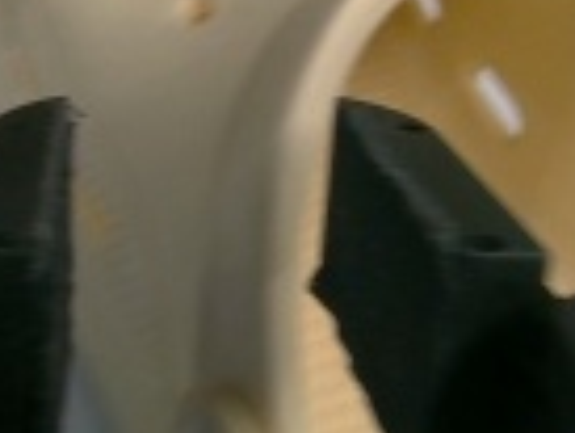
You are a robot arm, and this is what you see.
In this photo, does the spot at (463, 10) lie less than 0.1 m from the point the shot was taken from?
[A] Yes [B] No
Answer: [B]
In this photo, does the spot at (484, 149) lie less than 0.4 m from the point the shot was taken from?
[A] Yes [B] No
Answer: [A]
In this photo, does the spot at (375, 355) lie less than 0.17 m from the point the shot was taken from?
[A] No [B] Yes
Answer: [B]
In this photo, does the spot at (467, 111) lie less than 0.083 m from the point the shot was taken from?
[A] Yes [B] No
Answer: [B]
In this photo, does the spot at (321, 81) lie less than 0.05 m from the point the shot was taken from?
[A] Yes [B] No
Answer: [B]
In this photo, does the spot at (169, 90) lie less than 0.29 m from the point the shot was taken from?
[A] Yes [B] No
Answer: [A]
